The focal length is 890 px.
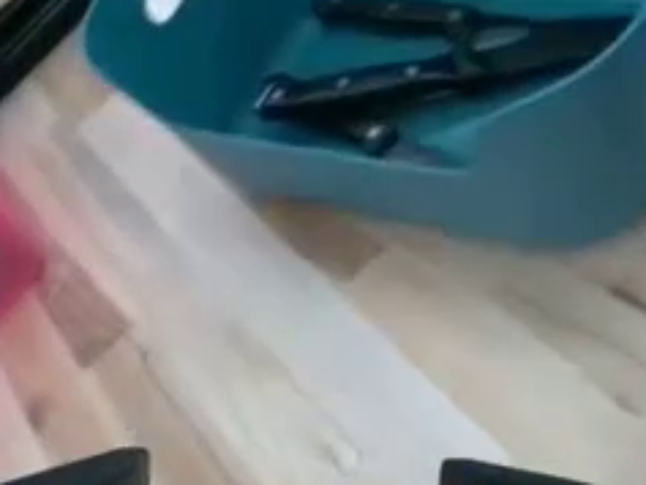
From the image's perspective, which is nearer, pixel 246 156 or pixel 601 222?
pixel 601 222

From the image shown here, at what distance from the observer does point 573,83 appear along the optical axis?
0.966 ft

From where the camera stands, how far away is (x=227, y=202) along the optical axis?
0.509 m

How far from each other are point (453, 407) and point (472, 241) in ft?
0.271

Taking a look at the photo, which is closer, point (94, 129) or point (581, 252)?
point (581, 252)

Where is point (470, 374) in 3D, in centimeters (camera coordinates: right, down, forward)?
(6.2, 5.7, 38.5)

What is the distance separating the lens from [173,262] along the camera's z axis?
1.645 feet

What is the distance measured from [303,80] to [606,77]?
0.251 metres

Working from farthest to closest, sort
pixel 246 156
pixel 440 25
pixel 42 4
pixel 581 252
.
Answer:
pixel 42 4, pixel 440 25, pixel 246 156, pixel 581 252

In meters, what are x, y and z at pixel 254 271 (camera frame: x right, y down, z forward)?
(-0.037, 0.016, 0.471)

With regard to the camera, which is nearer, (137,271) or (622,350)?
(622,350)

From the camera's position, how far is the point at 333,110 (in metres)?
0.481

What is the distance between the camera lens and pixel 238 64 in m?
0.527

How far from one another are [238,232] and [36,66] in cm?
29.4

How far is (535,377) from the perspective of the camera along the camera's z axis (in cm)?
37.1

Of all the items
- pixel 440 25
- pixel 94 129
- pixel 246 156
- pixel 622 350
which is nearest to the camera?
pixel 622 350

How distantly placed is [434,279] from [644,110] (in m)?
0.123

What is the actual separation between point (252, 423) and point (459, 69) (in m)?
0.201

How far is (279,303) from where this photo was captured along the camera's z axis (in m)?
0.452

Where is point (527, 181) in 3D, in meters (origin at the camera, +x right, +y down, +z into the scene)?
(0.074, -0.022, 0.342)

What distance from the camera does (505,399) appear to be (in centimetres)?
37.2

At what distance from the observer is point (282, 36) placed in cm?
54.5

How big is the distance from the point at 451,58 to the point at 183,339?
0.197 meters
